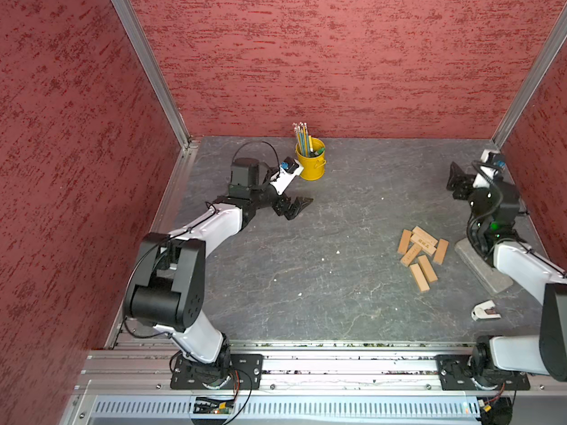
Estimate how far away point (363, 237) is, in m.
0.983
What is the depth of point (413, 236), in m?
0.971
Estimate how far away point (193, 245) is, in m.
0.486
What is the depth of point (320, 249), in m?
0.957
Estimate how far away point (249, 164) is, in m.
0.732
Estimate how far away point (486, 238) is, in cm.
68.2
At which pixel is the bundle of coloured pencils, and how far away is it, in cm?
(306, 144), 105.3 cm
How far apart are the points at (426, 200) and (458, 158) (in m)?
0.238
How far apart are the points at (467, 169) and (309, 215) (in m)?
0.581
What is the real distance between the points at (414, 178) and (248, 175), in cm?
61.6
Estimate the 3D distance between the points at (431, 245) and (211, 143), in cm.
84.8
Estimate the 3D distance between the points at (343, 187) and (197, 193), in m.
0.485
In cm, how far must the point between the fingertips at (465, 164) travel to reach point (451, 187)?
9.5
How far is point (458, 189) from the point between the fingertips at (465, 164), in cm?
10.9
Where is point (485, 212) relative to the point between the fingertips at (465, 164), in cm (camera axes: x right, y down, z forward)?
-3.0, 10.3, -17.2
